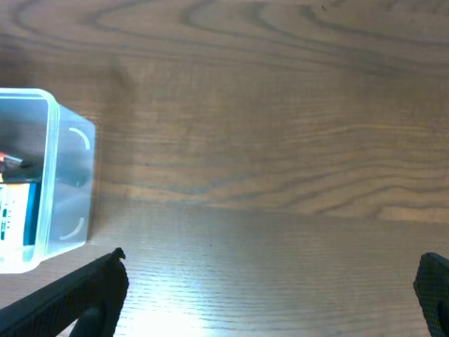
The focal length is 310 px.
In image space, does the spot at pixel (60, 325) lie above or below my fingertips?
below

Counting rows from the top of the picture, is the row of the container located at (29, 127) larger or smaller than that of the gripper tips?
smaller

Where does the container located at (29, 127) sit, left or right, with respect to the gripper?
left

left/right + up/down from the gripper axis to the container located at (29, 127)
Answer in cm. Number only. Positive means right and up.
[-32.0, -4.7]

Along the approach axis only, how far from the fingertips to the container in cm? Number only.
31.1

